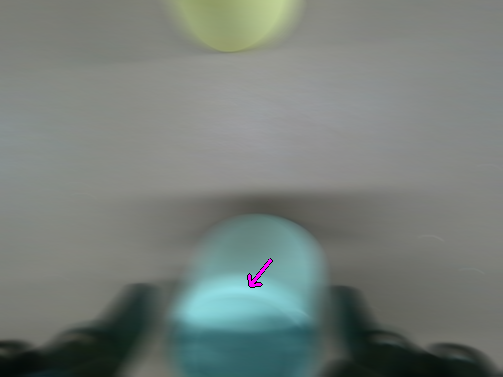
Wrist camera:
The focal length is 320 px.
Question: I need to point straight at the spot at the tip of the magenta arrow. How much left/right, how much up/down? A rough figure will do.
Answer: right 0.00 m, then up 0.03 m

